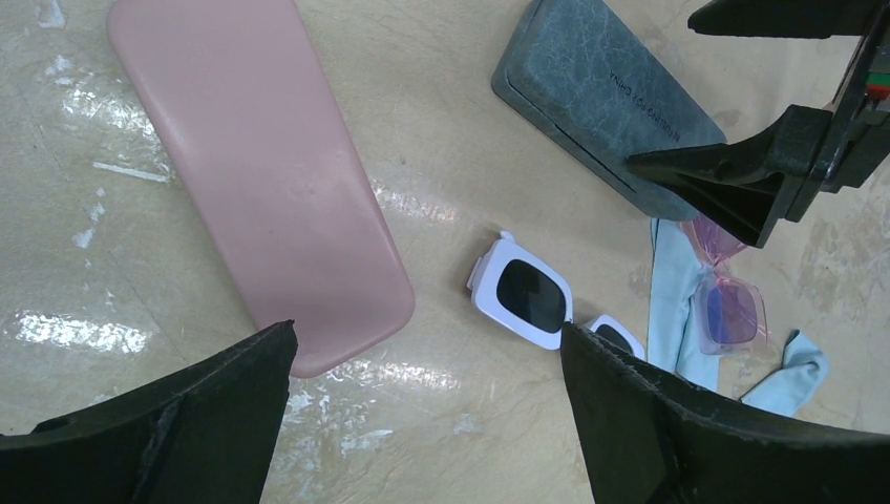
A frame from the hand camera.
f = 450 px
> From fingertips to the soft light blue cloth at pixel (783,393), what's the distance (metres)?
0.410 m
> From the jaws, how far left or right is the grey case at pixel (583,79) (metres)?
right by 0.079 m
> Which way should the end effector shift to line up with the pink case at pixel (217,55), left or right?
left
> Distance from the jaw tips to the pink case at pixel (217,55) along the approach axis (metres)?
0.090 m
> Would the gripper still be short of the grey case at pixel (583,79) after advancing 0.08 m in the direction it points? True or false?
true
